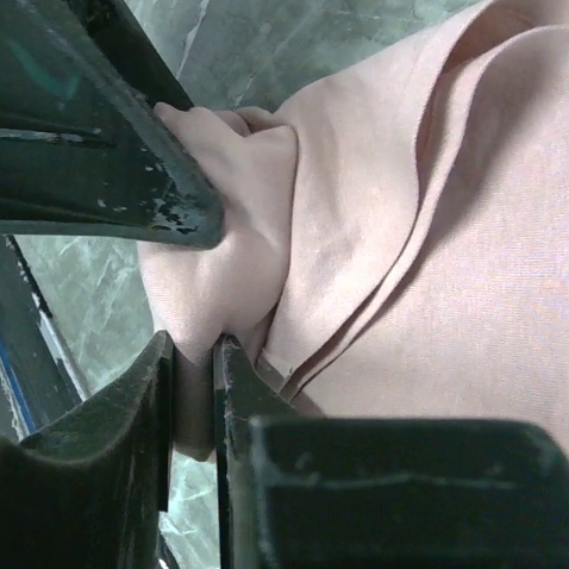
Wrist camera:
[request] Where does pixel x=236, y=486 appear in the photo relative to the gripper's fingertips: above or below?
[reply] below
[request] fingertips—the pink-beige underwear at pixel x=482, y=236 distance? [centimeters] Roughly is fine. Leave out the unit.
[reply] 8
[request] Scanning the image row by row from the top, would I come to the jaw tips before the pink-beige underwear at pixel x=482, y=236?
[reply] no
